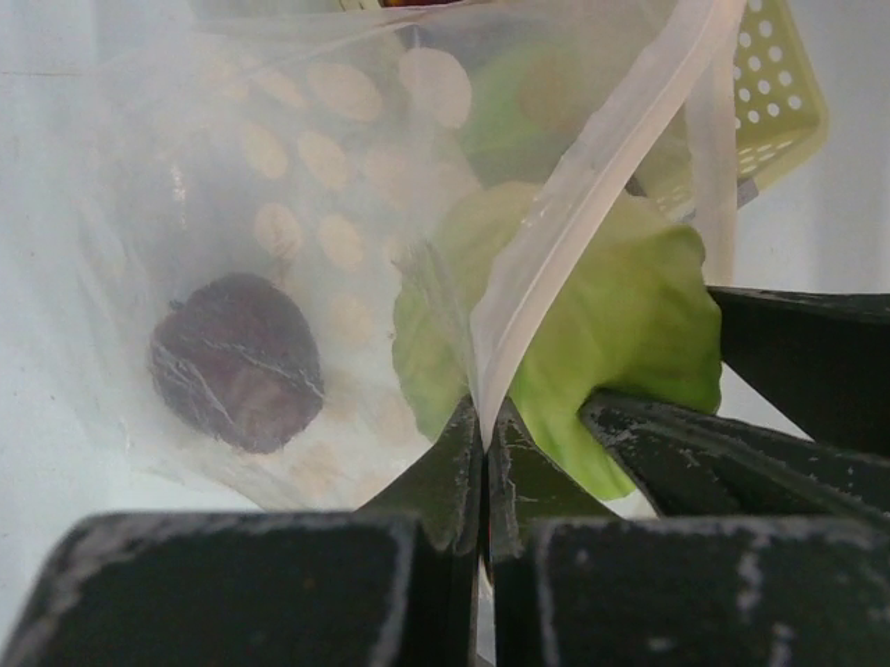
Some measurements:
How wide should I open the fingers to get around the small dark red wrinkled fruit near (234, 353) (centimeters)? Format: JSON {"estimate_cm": 9.3}
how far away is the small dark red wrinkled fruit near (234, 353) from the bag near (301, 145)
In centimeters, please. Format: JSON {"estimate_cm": 11.8}
